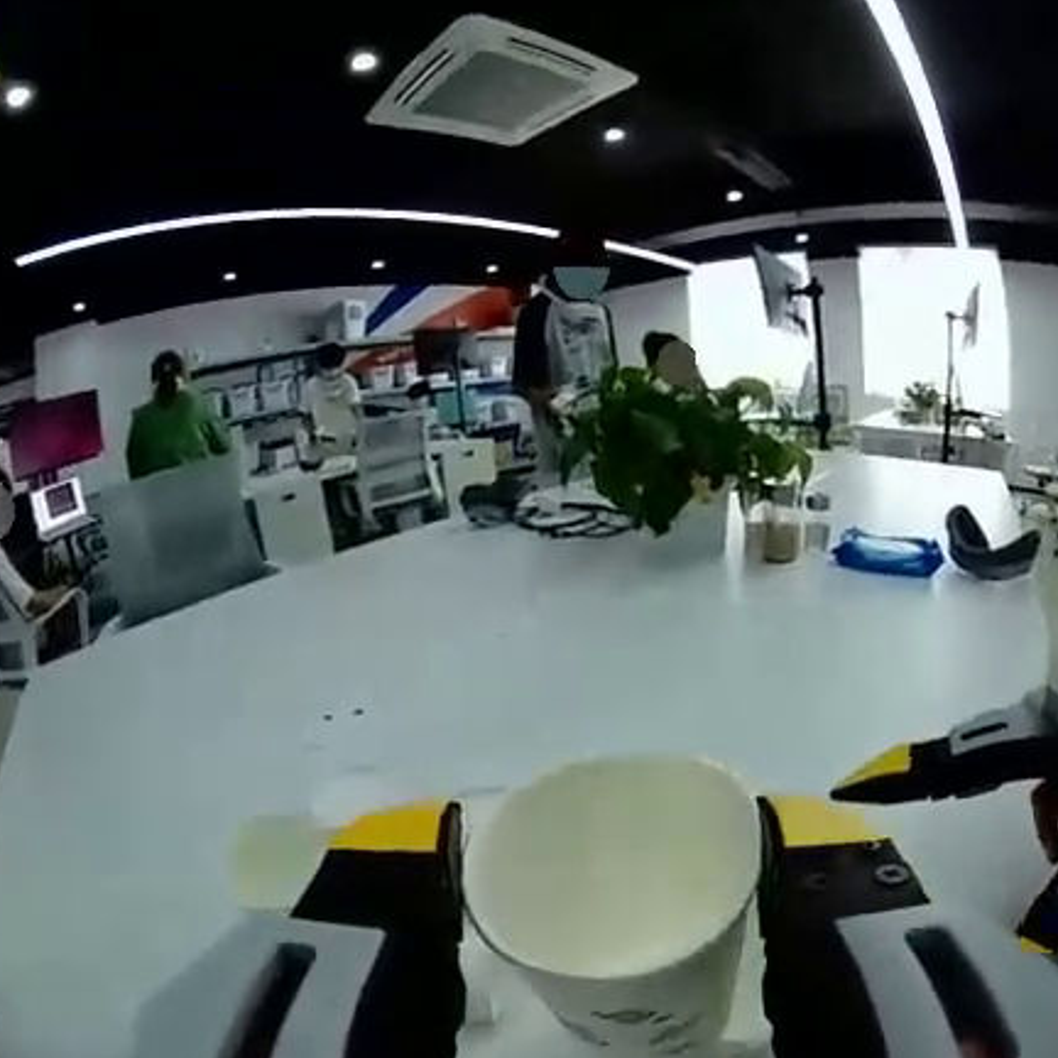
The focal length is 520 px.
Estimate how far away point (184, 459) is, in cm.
159.5
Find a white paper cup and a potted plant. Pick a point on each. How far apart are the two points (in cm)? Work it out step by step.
White paper cup: at (615, 868), depth ≈ 9.3 cm
Potted plant: at (669, 449), depth ≈ 69.0 cm
Gap across the image ≈ 23.0 cm
Depth gap = 69.0 - 9.3 = 59.7 cm
Total distance = √(gap across the image² + depth gap²) = √(23.0² + 59.7²) = 64.0 cm
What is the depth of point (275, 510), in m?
2.288
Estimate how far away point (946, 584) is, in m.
0.634
